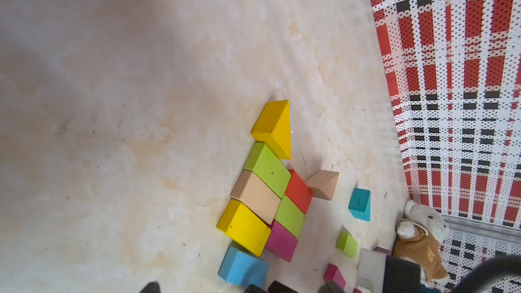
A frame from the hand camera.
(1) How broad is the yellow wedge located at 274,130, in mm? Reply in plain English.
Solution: In reality, the yellow wedge located at 274,130 is 39 millimetres wide.
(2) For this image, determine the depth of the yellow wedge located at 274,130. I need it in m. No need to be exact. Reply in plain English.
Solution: The yellow wedge located at 274,130 is at a depth of 0.22 metres.
